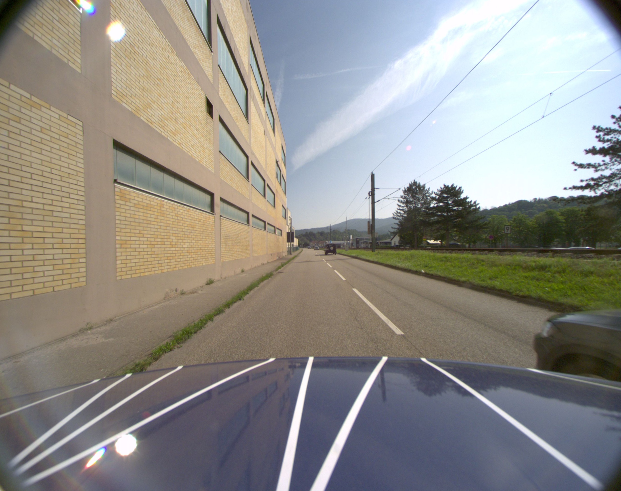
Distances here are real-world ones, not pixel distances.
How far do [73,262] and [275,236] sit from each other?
20.6 meters

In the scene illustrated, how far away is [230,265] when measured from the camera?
36.0 feet

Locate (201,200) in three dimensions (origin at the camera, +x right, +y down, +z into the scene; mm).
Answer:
(-4267, -1836, 8440)

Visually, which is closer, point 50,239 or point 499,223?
point 50,239

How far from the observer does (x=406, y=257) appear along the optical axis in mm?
15087

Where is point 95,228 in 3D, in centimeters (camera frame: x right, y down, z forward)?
(-413, -37, 416)

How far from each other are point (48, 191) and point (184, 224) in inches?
140

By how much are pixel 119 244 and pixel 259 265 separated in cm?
1233

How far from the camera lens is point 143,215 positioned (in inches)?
210

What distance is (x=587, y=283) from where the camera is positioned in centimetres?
530

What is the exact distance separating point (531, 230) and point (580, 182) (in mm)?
58257

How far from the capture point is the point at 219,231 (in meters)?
9.77

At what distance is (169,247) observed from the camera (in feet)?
20.7

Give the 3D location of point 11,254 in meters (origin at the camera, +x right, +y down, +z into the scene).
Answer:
(-4.12, 0.08, 2.99)

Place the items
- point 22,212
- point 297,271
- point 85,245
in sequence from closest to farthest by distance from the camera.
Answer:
point 22,212
point 85,245
point 297,271

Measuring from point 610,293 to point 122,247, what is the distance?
34.6ft

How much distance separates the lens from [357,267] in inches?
601

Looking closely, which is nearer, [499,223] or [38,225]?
[38,225]

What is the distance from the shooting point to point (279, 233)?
28002 mm

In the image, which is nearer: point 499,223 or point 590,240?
point 499,223

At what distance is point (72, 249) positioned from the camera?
148 inches

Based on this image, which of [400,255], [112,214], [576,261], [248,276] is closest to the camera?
[112,214]

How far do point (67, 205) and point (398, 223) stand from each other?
181 feet
